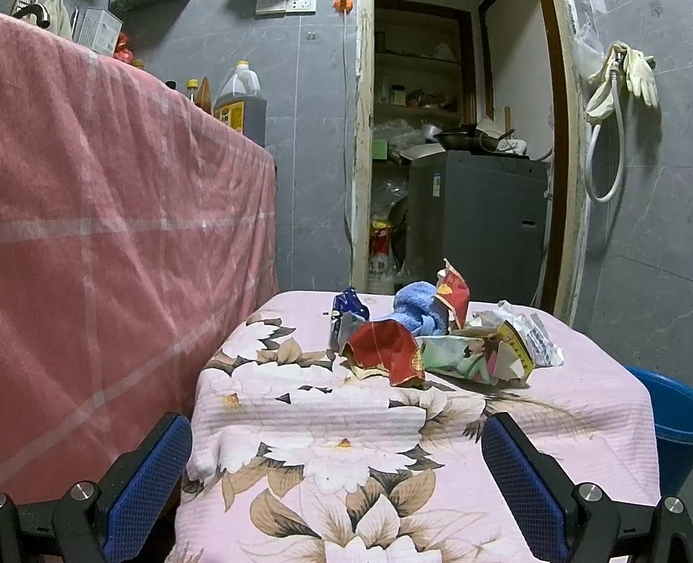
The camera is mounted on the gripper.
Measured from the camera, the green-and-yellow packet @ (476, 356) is 26.5 cm away.
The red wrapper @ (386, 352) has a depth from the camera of 29.7 cm.
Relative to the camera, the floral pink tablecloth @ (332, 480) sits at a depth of 18.1 cm.
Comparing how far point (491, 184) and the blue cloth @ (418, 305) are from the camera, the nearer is the blue cloth @ (418, 305).
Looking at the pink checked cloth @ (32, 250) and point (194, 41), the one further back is point (194, 41).
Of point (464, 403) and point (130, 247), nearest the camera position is point (130, 247).
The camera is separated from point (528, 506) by 6.7 cm.
